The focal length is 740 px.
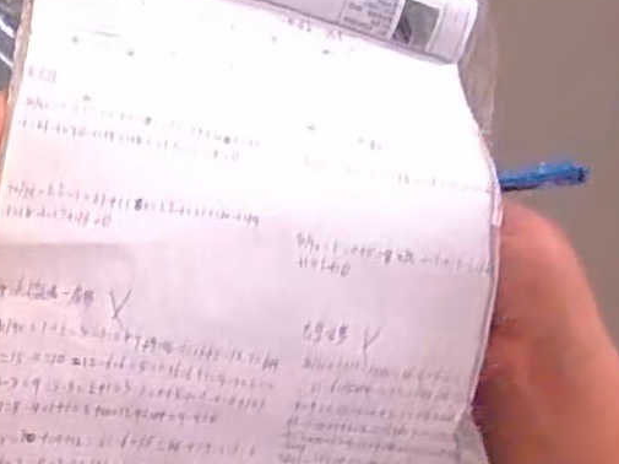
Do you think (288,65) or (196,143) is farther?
(288,65)

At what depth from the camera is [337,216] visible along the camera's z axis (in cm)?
30.5

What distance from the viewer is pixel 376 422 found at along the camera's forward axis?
0.308 metres

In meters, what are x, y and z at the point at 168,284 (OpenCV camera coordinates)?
(-0.052, 0.019, 0.269)

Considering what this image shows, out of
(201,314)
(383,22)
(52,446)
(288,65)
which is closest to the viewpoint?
(52,446)

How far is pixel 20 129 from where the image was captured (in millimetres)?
261

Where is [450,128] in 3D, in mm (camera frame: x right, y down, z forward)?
(63, -47, 364)

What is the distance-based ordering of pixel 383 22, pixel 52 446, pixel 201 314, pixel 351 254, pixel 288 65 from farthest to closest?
1. pixel 383 22
2. pixel 288 65
3. pixel 351 254
4. pixel 201 314
5. pixel 52 446

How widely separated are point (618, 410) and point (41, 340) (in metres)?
0.234

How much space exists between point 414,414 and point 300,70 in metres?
0.160

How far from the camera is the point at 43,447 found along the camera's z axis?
24.7 cm

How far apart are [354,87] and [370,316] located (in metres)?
0.112

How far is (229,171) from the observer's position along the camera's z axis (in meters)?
0.291

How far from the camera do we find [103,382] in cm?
25.6

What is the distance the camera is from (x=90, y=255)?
0.260 m

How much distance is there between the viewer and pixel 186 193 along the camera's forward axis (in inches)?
11.02

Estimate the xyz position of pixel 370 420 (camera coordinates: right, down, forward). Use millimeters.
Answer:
(24, 77, 306)

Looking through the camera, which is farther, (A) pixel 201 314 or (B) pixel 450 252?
(B) pixel 450 252

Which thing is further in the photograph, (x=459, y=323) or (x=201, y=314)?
(x=459, y=323)

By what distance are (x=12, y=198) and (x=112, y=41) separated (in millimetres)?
89

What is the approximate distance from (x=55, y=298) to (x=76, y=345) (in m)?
0.018

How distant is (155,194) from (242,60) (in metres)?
0.089

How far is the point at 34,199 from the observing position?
257 mm
